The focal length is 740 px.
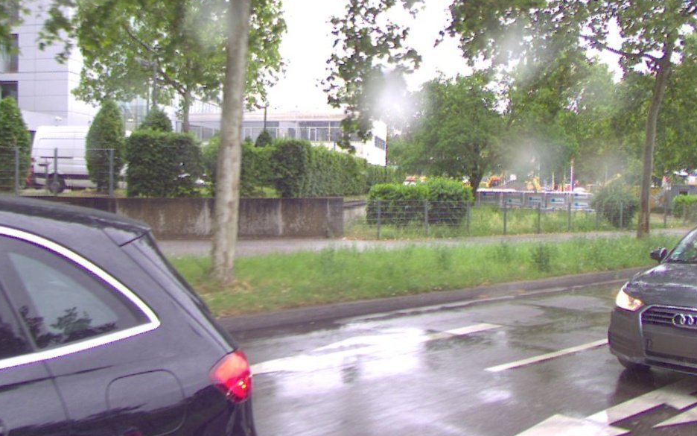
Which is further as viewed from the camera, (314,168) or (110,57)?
(110,57)

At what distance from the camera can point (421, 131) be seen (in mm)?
42879

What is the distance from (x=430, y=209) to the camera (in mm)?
29155

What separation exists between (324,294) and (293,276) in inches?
80.5

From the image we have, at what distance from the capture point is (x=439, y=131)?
139ft

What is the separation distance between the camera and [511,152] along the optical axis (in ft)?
131

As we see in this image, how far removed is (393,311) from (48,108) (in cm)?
5301

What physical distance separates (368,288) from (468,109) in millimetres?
32468

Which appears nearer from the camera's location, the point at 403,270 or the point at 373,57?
the point at 403,270

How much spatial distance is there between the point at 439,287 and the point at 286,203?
1237 centimetres

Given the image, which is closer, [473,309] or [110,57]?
[473,309]

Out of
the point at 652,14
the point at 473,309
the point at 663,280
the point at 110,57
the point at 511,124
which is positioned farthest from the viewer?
the point at 511,124

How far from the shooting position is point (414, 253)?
1558 centimetres

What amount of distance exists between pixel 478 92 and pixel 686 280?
35494mm

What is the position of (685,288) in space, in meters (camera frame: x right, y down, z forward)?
(2.69, 0.54, 6.28)

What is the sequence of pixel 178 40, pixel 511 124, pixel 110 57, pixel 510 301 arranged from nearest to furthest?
pixel 510 301 < pixel 178 40 < pixel 110 57 < pixel 511 124

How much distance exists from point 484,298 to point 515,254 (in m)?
4.31

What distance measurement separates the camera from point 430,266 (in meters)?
14.4

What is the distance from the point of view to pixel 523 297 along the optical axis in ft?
42.2

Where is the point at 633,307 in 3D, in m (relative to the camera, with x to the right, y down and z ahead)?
(2.35, 0.71, 6.45)

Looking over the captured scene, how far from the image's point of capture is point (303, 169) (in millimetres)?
24610

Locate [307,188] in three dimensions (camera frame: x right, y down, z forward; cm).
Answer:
(-144, -99, 2529)

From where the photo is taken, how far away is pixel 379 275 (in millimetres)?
12158
